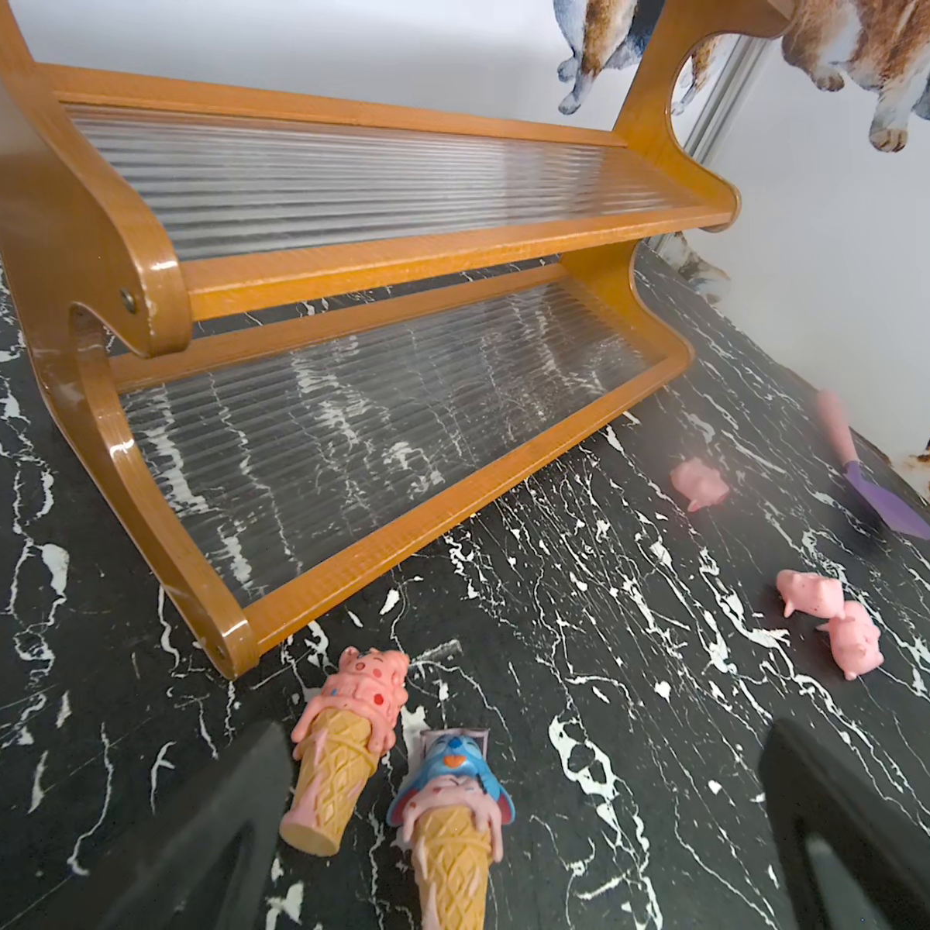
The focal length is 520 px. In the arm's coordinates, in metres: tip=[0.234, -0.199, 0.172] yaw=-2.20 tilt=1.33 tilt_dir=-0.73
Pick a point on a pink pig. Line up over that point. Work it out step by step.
Pink pig: at (851, 628)
Spot straight below the gripper: (366, 918)
Offset right in the image ≈ 0.302 m
Offset up in the image ≈ 0.161 m
Image right, in the arm's axes = (cos(yaw), sin(yaw)) = (cos(-2.20), sin(-2.20)) = (-0.589, -0.808)
Image up, in the arm's axes = (-sin(yaw), cos(yaw)) = (0.808, -0.589)
Move = offset right × image right + offset up × image up = 0.302 × (-0.589, -0.808) + 0.161 × (0.808, -0.589) = (-0.048, -0.339) m
New position = tip + move = (0.234, -0.199) + (-0.048, -0.339) = (0.186, -0.538) m
Distance to move = √((-0.048)² + (-0.339)²) = 0.342 m
Already lined up (within 0.02 m)? 0.342 ≥ 0.02, so no
